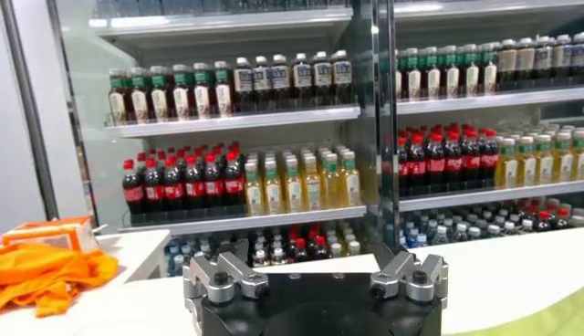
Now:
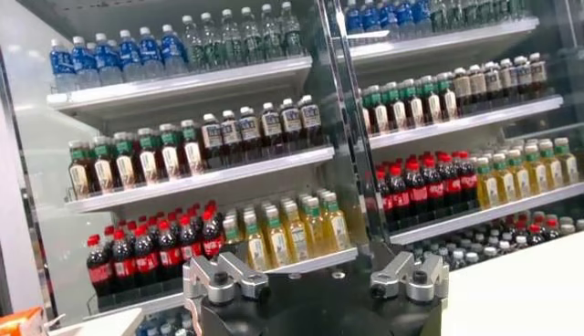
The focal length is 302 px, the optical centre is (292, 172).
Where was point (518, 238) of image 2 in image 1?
[525, 221]
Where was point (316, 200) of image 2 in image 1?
[334, 156]
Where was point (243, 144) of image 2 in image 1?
[272, 93]
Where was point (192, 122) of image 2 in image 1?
[225, 64]
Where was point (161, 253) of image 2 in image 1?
[187, 184]
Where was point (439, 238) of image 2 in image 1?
[447, 209]
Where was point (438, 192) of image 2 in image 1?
[455, 166]
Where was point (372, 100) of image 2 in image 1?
[408, 64]
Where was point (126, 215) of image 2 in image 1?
[156, 144]
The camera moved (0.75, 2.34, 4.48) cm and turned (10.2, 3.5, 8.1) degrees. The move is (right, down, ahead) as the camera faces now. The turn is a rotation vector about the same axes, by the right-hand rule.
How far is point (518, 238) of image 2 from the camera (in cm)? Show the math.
Match in image 1: (525, 221)
Lens distortion: small
With the camera's turn undone = (525, 221) rotated by (-10.2, -3.5, -8.1) degrees = (512, 242)
Parallax in x = 512 - 518 = -6 px, too small to triangulate
Depth: about 113.8 cm
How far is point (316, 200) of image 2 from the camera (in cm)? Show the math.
Match in image 1: (334, 156)
Lens distortion: small
With the camera's turn undone = (334, 156) rotated by (-10.2, -3.5, -8.1) degrees = (317, 205)
Parallax in y = 205 - 200 = 5 px, too small to triangulate
Depth: about 104.6 cm
